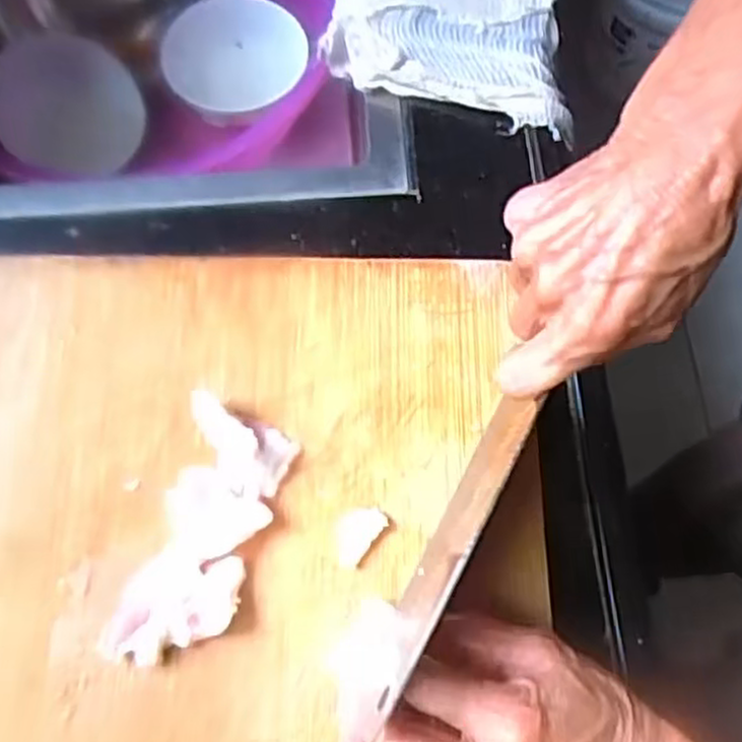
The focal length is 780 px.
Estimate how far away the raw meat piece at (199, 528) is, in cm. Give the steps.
Opposite edges: (240, 415), (144, 667)
Physical size ~ 12.6 cm
Size in the image = sqrt((240 - 144)**2 + (667 - 415)**2) = 270 px
Distance = focal length * physical size / size in the image = 780 * 12.6 / 270 = 36.4 cm
